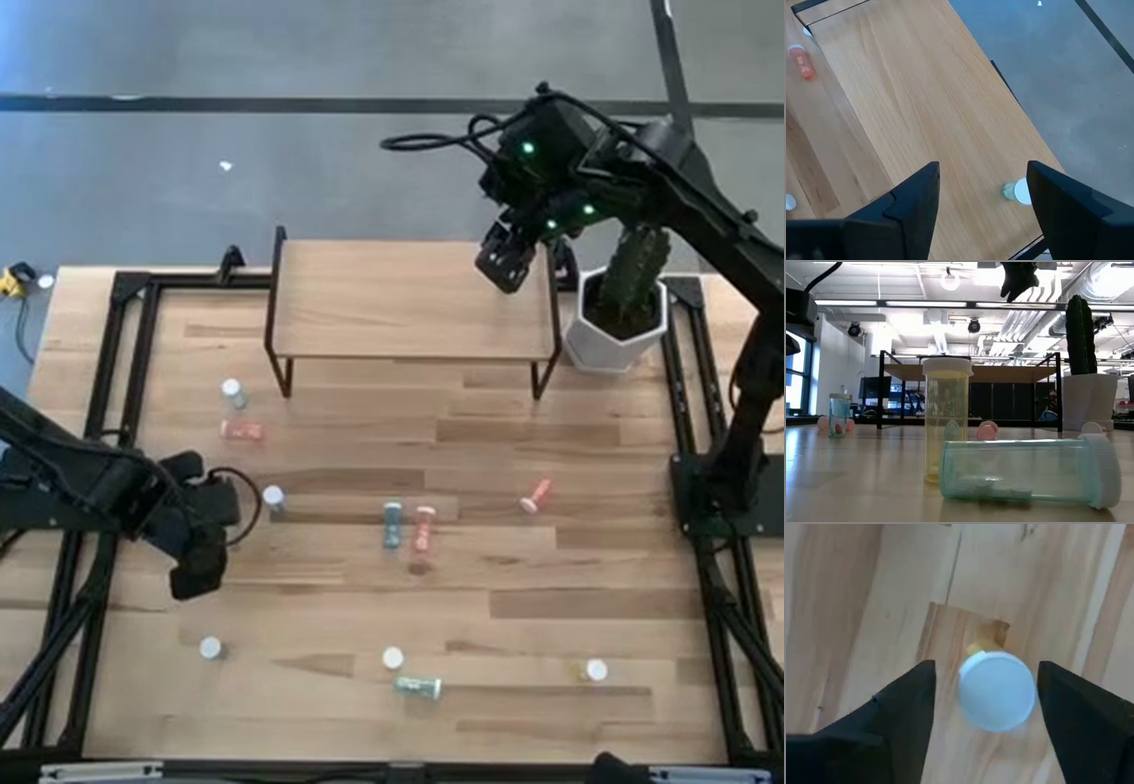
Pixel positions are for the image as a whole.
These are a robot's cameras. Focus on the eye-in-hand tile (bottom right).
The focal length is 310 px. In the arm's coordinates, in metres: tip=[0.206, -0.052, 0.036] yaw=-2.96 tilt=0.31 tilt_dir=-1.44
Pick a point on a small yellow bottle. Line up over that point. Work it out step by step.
Small yellow bottle: at (995, 690)
Going straight down, the gripper lands at: (992, 675)
Gap right in the image ≈ 0.000 m
Gap up in the image ≈ -0.004 m
Image right, in the arm's axes = (cos(yaw), sin(yaw)) = (cos(-2.96), sin(-2.96)) = (-0.984, -0.181)
Image up, in the arm's axes = (-sin(yaw), cos(yaw)) = (0.181, -0.984)
Move = gap right * image right + gap up * image up = 0.000 * (-0.984, -0.181) + (-0.004) * (0.181, -0.984) = (-0.001, 0.004) m
Target = tip + move = (0.206, -0.052) + (-0.001, 0.004) = (0.205, -0.048) m
Distance to move = sqrt((-0.001)^2 + 0.004^2) = 0.004 m
Lined up before the move (within 0.02 m)? 0.004 < 0.02, so yes
